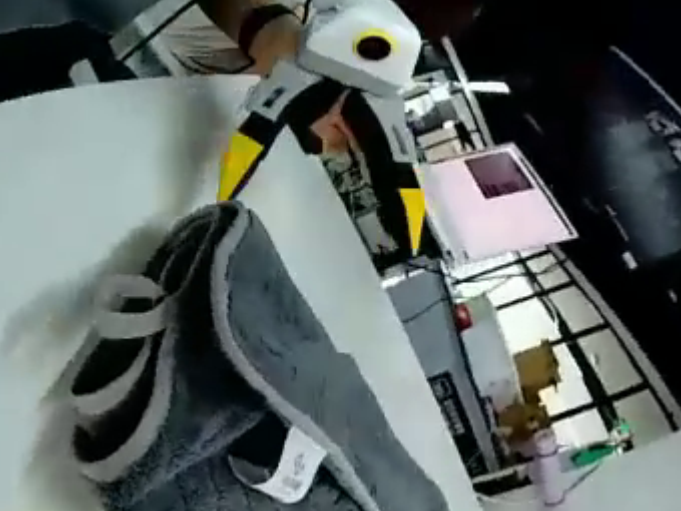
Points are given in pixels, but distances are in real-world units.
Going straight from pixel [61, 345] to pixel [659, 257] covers 77.9 centimetres.
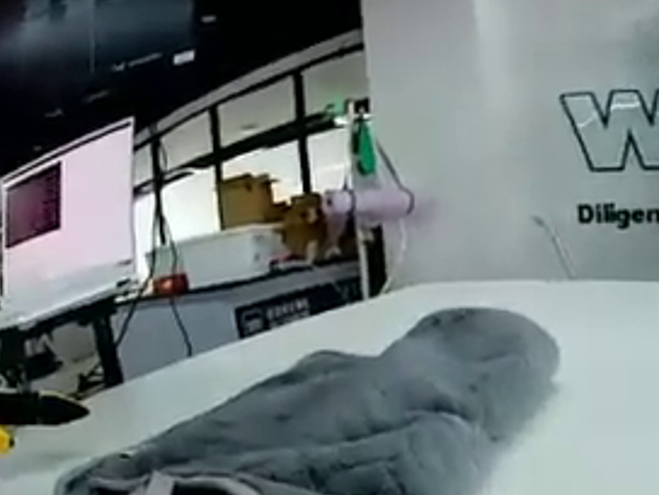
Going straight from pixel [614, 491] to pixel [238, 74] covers 466.0 centimetres.
